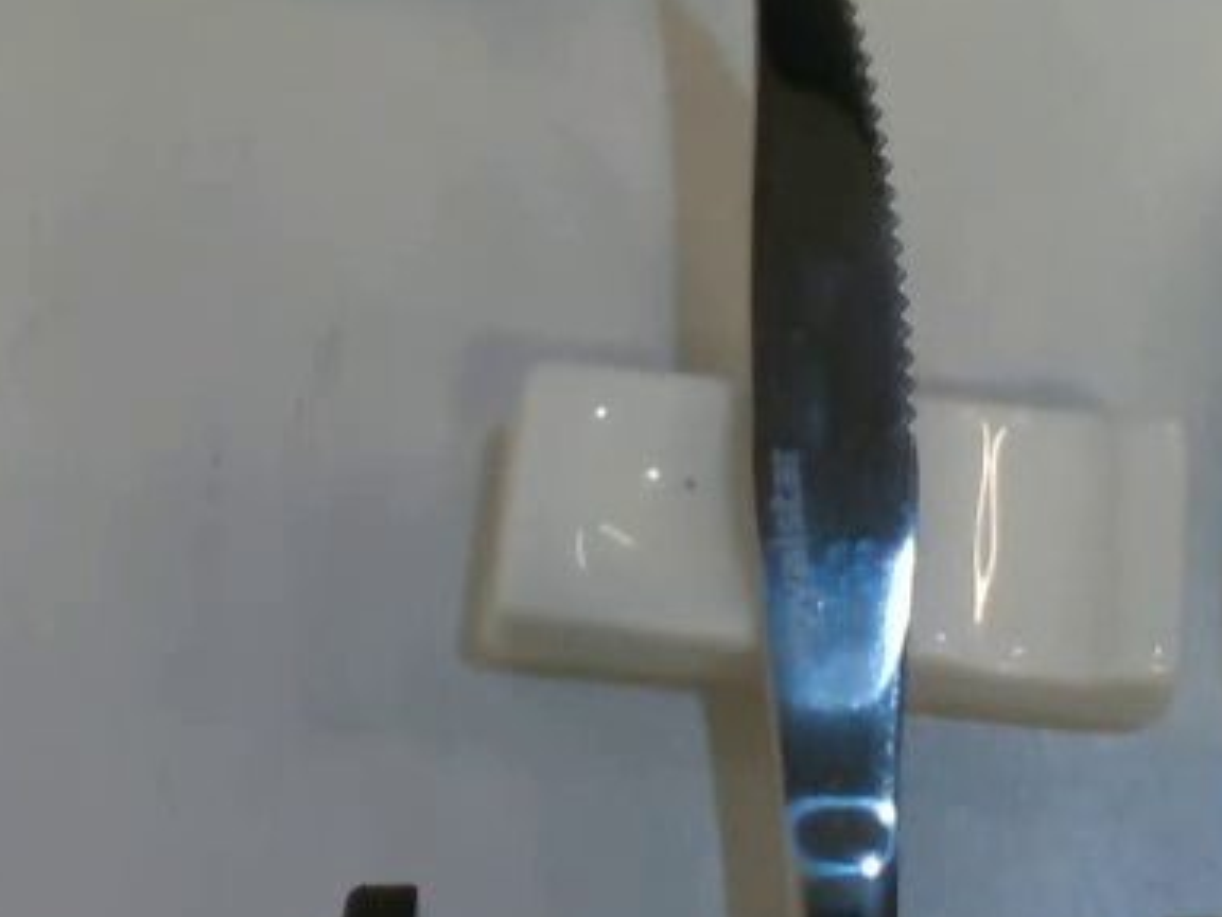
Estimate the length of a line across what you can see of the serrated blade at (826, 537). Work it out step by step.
Physical size ≈ 1.6 cm
Endpoints: (762, 539), (912, 536)
Apparent size = sqrt((912 - 762)^2 + (539 - 536)^2) = 150 px
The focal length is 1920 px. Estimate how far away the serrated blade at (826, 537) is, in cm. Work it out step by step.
Distance from the camera = focal length * physical size / apparent size = 1920 * 1.6 / 150 = 20.5 cm
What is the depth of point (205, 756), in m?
0.221
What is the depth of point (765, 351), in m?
0.211
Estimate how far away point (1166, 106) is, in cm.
23.9
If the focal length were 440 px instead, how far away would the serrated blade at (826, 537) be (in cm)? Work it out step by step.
Distance from the camera = focal length * physical size / apparent size = 440 * 1.6 / 150 = 4.7 cm
